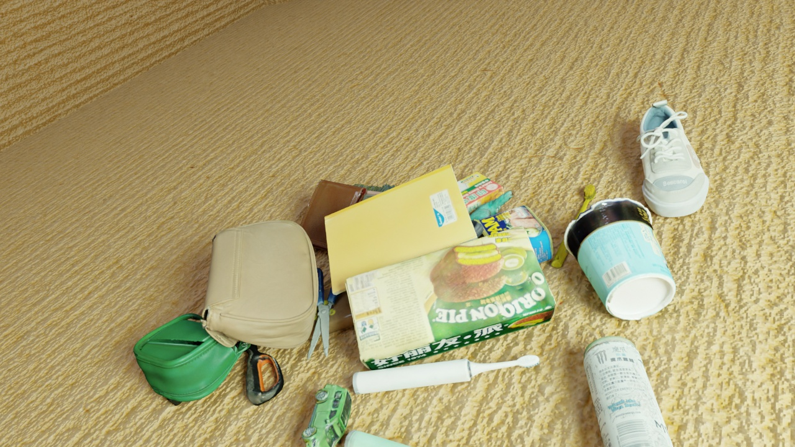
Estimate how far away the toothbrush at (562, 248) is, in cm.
83.9
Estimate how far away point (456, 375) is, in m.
0.657
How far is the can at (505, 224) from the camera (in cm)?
81.7
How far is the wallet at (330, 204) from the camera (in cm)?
98.2
